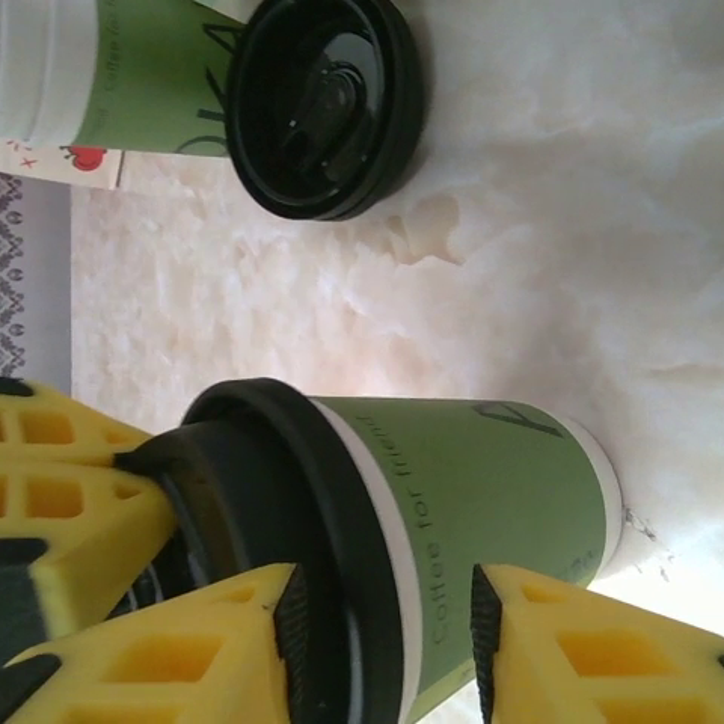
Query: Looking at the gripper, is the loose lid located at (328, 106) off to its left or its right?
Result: Left
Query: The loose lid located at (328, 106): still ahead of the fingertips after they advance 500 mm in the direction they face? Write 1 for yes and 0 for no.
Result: 0
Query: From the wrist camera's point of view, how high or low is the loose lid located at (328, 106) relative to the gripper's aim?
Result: Up 64 mm
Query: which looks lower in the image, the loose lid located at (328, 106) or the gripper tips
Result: The gripper tips
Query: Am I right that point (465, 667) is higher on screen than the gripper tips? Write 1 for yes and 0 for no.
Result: 0
